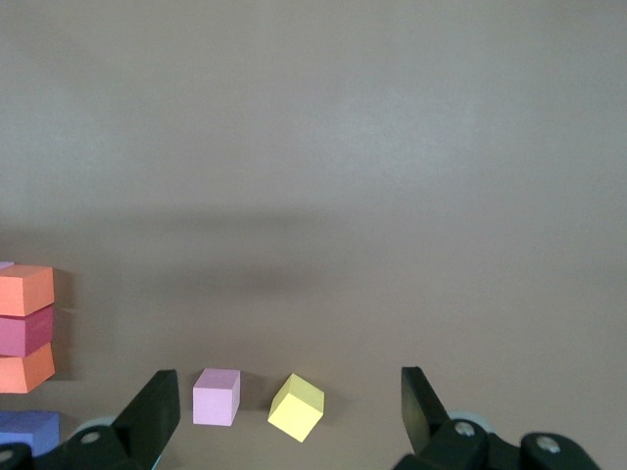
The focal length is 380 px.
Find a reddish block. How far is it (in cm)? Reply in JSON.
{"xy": [26, 291], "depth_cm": 54.6}
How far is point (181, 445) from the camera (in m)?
0.652
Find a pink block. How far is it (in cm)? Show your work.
Location: (217, 389)
Edge pixels: (216, 369), (216, 424)
Apparent size = 424 - 369 = 55 px
True size ~ 8.1 cm
Depth = focal length * true size / apparent size = 380 * 8.1 / 55 = 56.0 cm
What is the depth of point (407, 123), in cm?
55.0
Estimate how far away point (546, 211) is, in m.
0.564
